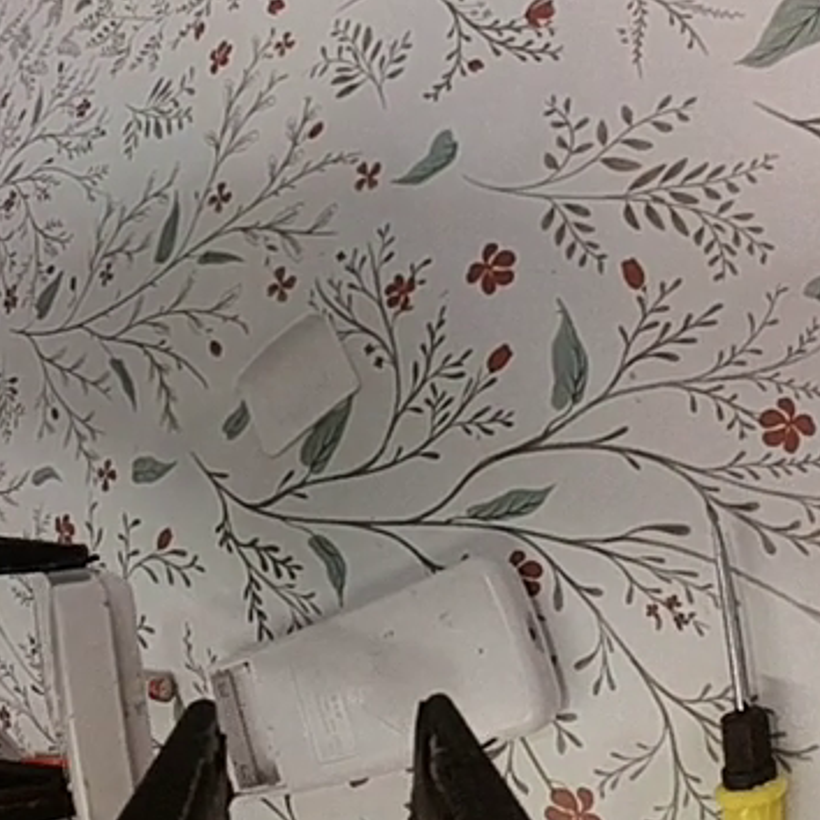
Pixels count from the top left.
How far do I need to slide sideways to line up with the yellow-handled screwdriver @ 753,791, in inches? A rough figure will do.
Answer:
It comes to 4 inches right.
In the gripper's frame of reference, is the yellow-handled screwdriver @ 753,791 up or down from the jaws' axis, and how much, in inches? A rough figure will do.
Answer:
Move the gripper 3 inches down.
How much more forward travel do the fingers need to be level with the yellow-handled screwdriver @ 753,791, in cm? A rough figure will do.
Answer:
I'd say 2 centimeters.
